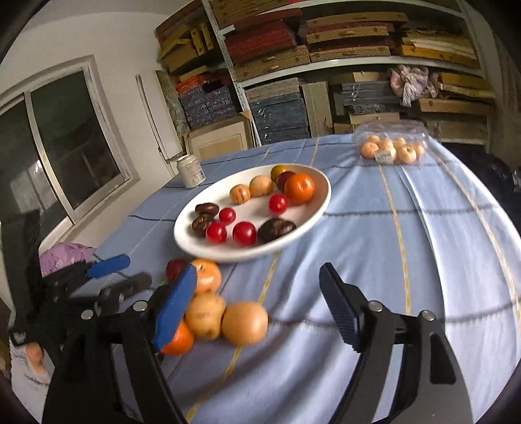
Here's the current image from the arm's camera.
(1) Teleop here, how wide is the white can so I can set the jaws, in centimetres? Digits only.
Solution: 6.3
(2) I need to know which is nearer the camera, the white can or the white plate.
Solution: white plate
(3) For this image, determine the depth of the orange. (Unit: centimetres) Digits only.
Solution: 28.1
